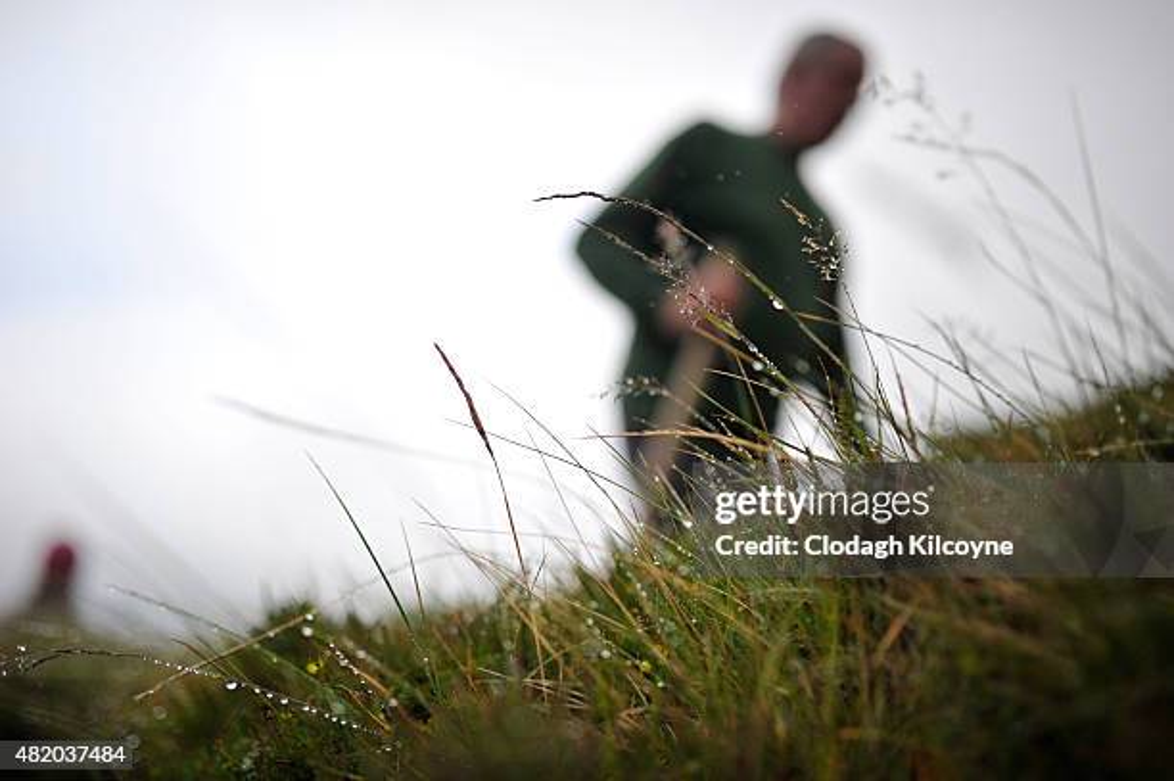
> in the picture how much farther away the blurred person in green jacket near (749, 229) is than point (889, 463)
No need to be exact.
Close to 1.0 m.
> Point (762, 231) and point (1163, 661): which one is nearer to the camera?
That would be point (1163, 661).
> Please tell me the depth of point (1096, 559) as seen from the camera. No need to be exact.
Somewhere near 1.3 m.
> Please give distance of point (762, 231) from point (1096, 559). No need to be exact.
It comes to 1.3 m.
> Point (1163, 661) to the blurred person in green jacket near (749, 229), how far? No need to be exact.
Roughly 1.5 m.
